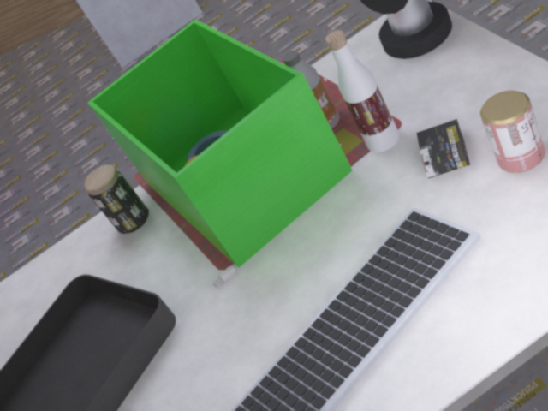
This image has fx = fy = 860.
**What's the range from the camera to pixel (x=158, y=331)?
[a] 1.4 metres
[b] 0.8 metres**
a

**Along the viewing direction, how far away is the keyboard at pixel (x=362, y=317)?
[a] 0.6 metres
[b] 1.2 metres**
b

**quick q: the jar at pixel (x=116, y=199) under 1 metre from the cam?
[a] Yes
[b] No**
b

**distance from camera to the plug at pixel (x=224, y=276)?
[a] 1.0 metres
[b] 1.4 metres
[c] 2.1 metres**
b

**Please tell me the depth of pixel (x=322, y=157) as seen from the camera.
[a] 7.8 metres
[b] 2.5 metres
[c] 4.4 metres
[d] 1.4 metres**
d

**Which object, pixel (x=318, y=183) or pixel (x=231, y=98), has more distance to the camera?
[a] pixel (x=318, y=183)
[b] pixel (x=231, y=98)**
b

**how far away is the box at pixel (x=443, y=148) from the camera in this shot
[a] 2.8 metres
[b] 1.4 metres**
b

